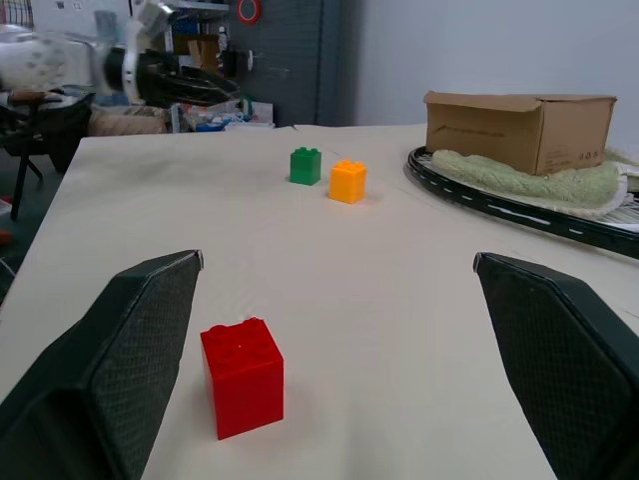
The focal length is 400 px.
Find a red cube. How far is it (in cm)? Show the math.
Pixel: (243, 357)
Endpoints: (235, 325), (256, 427)
Span in pixels = √((256 − 235)² + (427 − 325)²) = 104 px
True span ≈ 4.7 cm
Depth = focal length × true span / span in pixels = 400 × 4.7 / 104 = 18.1 cm
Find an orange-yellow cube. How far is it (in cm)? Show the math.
Pixel: (346, 185)
Endpoints: (346, 202), (349, 159)
Span in pixels = √((349 − 346)² + (202 − 159)²) = 43 px
True span ≈ 5.0 cm
Depth = focal length × true span / span in pixels = 400 × 5.0 / 43 = 46.5 cm
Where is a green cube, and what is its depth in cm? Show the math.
Pixel: (305, 160)
Endpoints: (304, 184), (306, 149)
Span in pixels = √((306 − 304)² + (184 − 149)²) = 35 px
True span ≈ 4.4 cm
Depth = focal length × true span / span in pixels = 400 × 4.4 / 35 = 50.3 cm
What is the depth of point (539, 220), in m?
0.386
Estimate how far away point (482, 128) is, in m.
0.524
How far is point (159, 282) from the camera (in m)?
0.076
